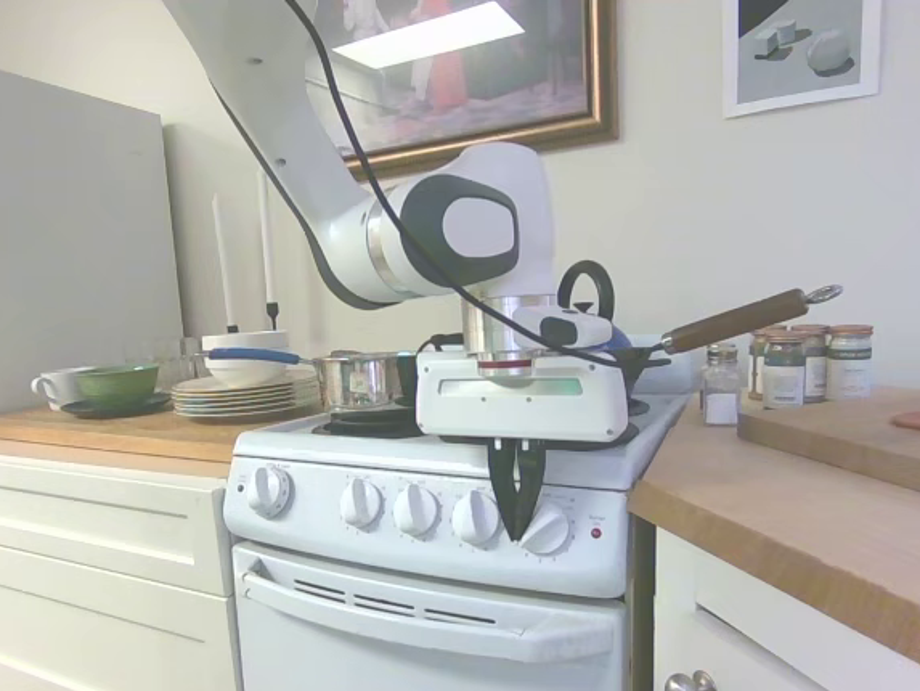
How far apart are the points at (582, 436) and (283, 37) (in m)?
0.370
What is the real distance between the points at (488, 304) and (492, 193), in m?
0.093
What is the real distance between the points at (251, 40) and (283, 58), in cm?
3.9
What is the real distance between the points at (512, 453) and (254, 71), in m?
0.368
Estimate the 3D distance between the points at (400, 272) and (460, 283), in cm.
4.6
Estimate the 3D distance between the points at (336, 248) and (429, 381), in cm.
15.4
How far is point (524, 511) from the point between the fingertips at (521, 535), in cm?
3.1
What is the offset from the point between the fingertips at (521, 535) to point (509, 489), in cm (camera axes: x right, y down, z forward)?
-1.2, -4.6, -1.2
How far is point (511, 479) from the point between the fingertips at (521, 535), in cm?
5.6
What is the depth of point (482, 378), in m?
0.581
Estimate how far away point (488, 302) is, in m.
0.536
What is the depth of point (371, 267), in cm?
50.7
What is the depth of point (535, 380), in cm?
55.2
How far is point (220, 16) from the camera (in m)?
0.394
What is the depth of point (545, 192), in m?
0.539
